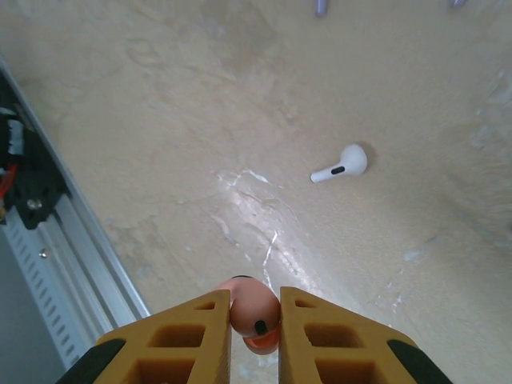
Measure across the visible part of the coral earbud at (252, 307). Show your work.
Actual size ≈ 2.5 cm
Edge pixels: (237, 276), (273, 352)
Size in the image = sqrt((273 - 237)^2 + (352 - 276)^2) = 84 px
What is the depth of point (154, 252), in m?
0.25
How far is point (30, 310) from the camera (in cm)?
33.4
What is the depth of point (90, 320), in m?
0.29
